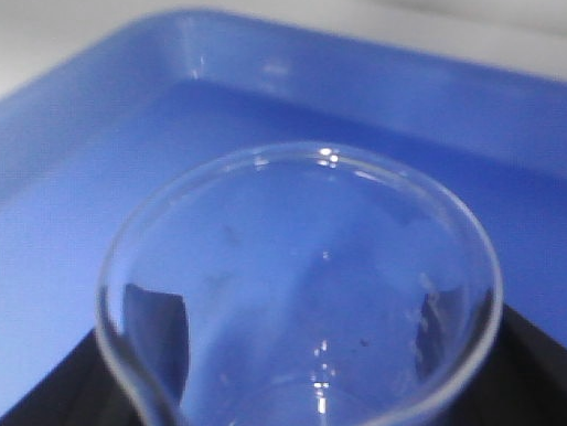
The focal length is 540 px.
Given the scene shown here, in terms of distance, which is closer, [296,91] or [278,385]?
[278,385]

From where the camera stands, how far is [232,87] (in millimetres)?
282

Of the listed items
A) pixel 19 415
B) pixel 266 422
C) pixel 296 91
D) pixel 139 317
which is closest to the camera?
pixel 19 415

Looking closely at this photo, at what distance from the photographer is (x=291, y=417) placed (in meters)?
0.132

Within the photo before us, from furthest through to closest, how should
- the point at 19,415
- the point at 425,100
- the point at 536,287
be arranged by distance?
the point at 425,100 > the point at 536,287 > the point at 19,415

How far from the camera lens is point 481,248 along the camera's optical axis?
0.191 meters

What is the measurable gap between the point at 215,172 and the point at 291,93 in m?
0.074

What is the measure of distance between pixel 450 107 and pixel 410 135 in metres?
0.021

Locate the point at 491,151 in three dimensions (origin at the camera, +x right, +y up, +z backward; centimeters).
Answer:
(8.9, 2.6, -22.9)

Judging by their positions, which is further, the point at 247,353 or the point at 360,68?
the point at 360,68

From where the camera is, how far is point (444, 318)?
0.331 ft

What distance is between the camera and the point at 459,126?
233mm

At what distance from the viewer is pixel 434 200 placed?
0.192 m

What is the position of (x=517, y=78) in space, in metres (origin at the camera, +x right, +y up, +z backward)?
(0.097, 0.055, -0.221)

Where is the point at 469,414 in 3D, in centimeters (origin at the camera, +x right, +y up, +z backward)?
(2.7, -2.9, -8.1)

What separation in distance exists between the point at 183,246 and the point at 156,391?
0.161ft

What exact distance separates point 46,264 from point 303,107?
0.134 m

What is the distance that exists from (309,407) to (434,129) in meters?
0.148

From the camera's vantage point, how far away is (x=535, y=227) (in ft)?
0.658

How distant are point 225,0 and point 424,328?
32.1cm

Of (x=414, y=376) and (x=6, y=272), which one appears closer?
(x=414, y=376)

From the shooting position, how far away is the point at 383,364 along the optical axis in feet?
0.406

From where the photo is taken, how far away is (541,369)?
75 mm
